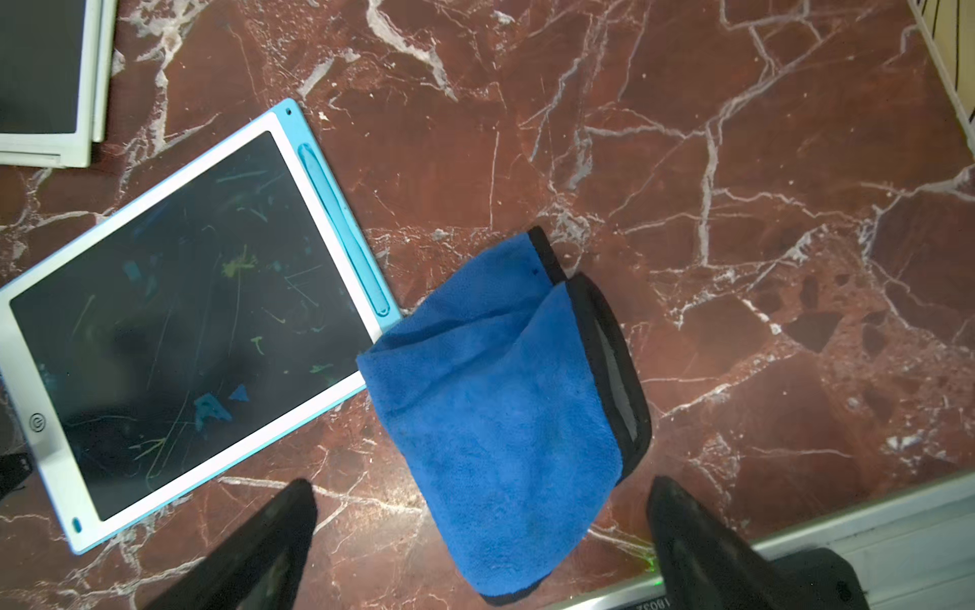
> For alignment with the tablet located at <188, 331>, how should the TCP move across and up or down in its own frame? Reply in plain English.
Go 210 mm to the left and 40 mm down.
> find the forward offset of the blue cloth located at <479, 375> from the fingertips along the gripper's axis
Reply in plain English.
About 92 mm.
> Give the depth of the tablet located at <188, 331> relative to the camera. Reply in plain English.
Close to 244 mm.
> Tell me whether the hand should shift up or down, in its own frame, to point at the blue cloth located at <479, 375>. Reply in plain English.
Go down.
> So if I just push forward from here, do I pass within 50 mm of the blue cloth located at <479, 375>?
yes
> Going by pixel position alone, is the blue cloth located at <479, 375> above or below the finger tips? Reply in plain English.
In the image, the blue cloth located at <479, 375> is above the finger tips.
